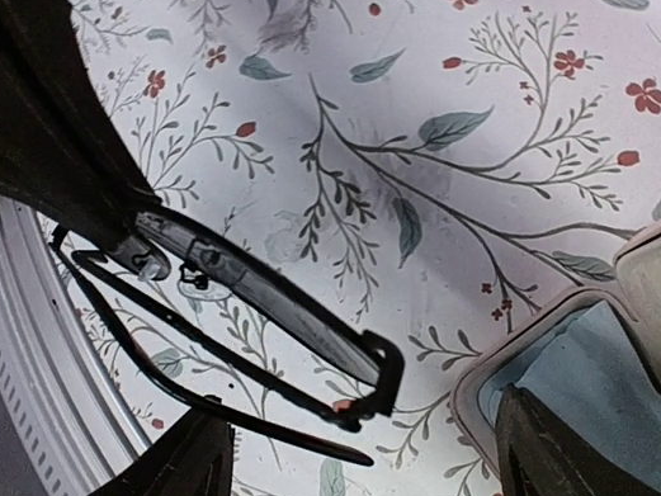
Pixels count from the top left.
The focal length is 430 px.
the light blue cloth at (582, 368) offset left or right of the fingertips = 75 mm right
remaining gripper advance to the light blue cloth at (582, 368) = 26 mm
